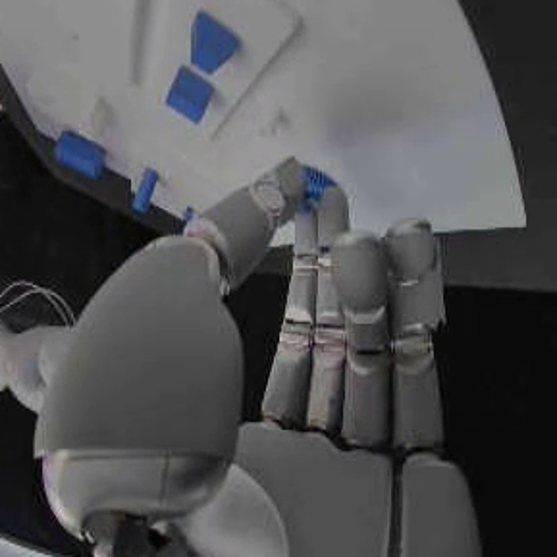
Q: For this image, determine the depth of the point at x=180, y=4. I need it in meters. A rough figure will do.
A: 0.08 meters
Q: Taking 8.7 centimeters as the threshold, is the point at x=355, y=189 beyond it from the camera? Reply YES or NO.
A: YES
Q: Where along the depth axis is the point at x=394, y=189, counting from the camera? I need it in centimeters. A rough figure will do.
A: 17 centimeters
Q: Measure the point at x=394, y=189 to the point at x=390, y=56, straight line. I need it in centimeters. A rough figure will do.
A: 9 centimeters
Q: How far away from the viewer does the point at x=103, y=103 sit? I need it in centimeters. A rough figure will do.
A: 17 centimeters
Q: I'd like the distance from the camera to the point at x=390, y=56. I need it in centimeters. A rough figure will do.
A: 9 centimeters
